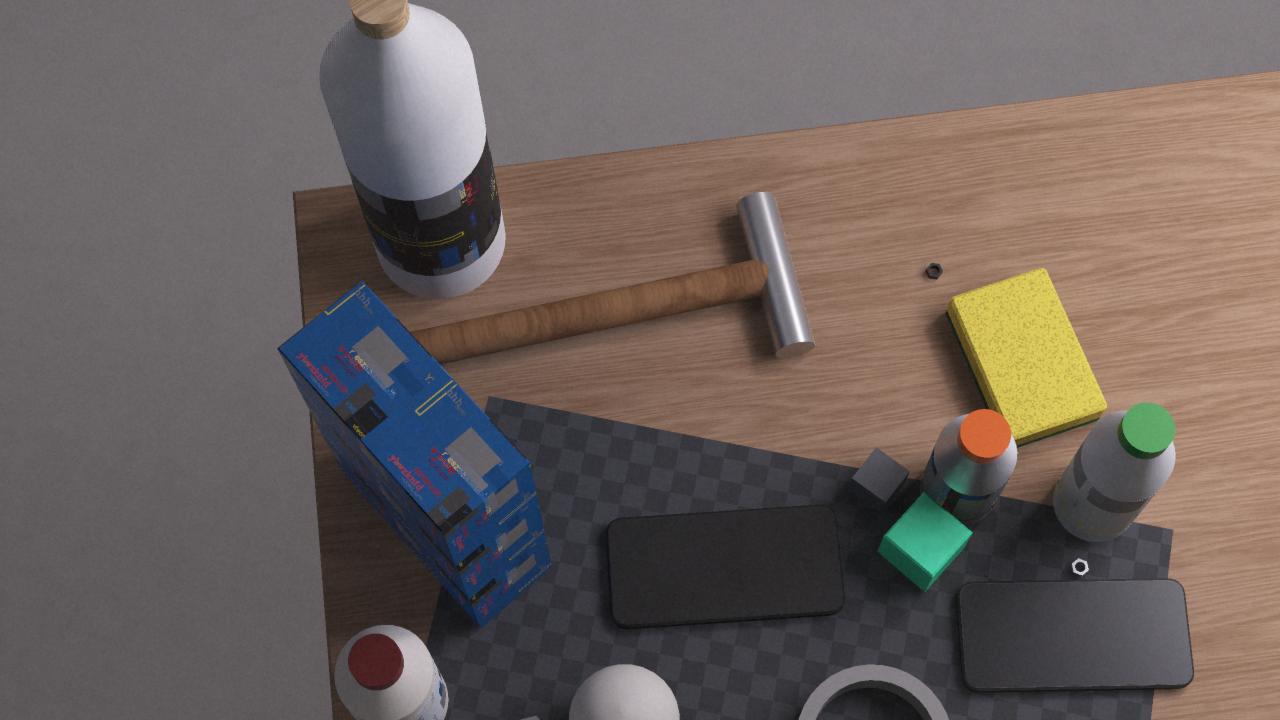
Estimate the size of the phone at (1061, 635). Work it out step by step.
Physical size ≈ 14.4 cm
Endpoints: (959, 637), (1189, 633)
Apparent size = √((1189 − 959)² + (637 − 633)²) = 230 px
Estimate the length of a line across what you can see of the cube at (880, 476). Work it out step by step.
Physical size ≈ 3.2 cm
Endpoints: (864, 500), (893, 459)
Apparent size = √((893 − 864)² + (500 − 459)²) = 50 px
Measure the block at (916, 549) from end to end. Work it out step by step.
Physical size ≈ 4.8 cm
Endpoints: (899, 570), (948, 513)
Apparent size = √((948 − 899)² + (570 − 513)²) = 75 px
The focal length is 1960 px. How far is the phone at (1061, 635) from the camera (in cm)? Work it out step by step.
Distance from the camera = focal length × physical size / apparent size = 1960 × 14.4 / 230 = 122.7 cm
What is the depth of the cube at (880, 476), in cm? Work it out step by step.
Distance from the camera = focal length × physical size / apparent size = 1960 × 3.2 / 50 = 125.4 cm
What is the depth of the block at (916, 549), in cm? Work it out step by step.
Distance from the camera = focal length × physical size / apparent size = 1960 × 4.8 / 75 = 125.4 cm
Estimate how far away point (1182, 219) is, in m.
1.326
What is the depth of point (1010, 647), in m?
1.216
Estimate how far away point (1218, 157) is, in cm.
134.2
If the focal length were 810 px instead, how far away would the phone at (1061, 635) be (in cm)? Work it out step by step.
Distance from the camera = focal length × physical size / apparent size = 810 × 14.4 / 230 = 50.7 cm
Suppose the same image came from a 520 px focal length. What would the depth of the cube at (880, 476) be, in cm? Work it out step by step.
Distance from the camera = focal length × physical size / apparent size = 520 × 3.2 / 50 = 33.3 cm
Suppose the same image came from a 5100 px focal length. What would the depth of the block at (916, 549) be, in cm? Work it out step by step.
Distance from the camera = focal length × physical size / apparent size = 5100 × 4.8 / 75 = 326.4 cm
